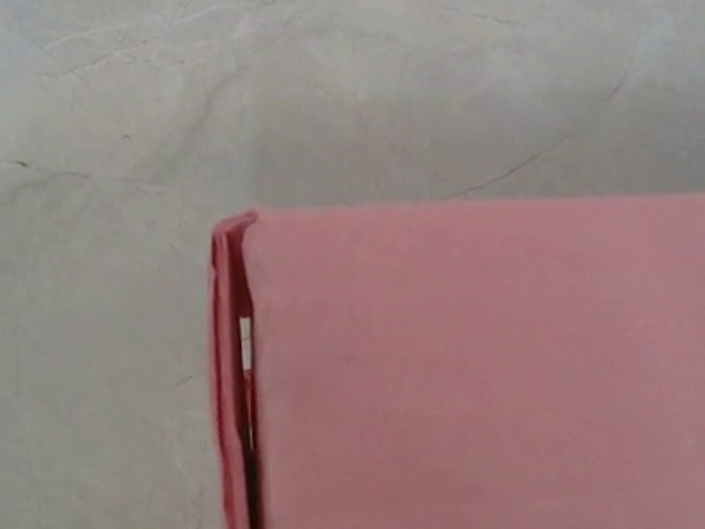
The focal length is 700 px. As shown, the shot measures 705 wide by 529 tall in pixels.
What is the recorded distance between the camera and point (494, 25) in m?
0.202

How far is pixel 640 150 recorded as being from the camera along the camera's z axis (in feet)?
0.641

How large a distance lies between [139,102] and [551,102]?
107mm

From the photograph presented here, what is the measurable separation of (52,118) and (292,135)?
58mm

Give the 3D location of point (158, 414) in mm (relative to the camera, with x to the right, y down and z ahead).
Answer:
(-41, 32, 142)

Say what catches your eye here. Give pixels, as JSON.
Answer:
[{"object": "box", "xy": [537, 473]}]

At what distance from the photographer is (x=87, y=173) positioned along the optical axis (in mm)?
160

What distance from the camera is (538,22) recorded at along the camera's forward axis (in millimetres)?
205

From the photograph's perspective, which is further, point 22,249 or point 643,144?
point 643,144

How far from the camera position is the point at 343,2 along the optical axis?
0.194 m

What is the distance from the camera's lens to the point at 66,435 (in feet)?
0.448

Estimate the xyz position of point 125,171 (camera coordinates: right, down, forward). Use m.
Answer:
(-0.054, -0.022, 0.162)

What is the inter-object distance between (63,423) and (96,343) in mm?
18

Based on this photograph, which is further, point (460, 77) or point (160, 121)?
point (460, 77)

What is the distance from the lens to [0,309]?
0.143 meters

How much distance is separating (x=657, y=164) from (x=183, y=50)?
126 millimetres

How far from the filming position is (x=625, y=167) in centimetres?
19.2

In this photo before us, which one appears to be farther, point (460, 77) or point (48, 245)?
point (460, 77)
